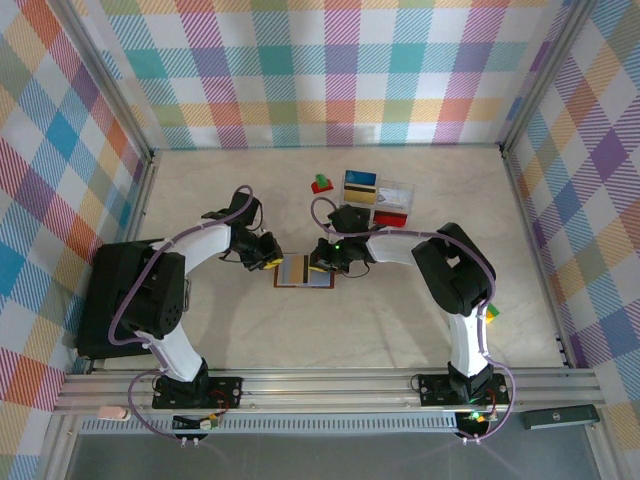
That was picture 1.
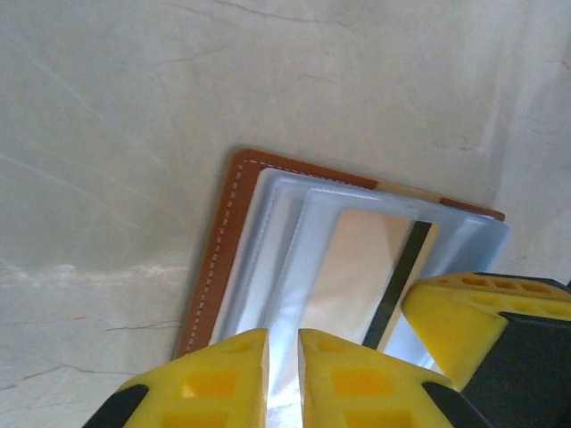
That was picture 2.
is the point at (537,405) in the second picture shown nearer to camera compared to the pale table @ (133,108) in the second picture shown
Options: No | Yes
No
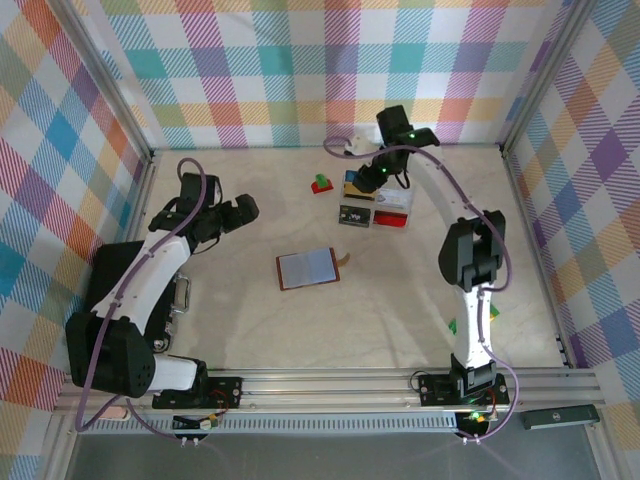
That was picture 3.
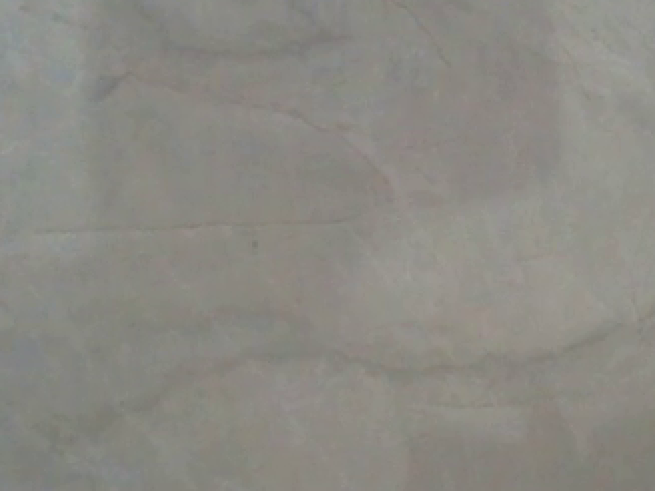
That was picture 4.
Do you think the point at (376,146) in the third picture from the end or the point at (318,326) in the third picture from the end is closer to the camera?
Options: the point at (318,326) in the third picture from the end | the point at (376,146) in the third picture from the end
the point at (376,146) in the third picture from the end
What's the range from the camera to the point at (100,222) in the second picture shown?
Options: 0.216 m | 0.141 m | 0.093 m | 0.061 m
0.093 m
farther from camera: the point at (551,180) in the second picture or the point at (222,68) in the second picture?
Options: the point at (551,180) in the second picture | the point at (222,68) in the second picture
the point at (551,180) in the second picture
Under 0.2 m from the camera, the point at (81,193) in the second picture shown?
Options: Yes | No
Yes
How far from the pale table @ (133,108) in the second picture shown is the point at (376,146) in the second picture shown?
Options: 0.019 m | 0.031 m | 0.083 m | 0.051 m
0.083 m
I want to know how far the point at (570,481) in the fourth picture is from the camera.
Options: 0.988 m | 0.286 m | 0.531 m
0.286 m
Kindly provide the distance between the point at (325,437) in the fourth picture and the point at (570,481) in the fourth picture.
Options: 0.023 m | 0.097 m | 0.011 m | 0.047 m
0.097 m
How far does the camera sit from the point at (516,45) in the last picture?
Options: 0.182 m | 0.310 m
0.310 m
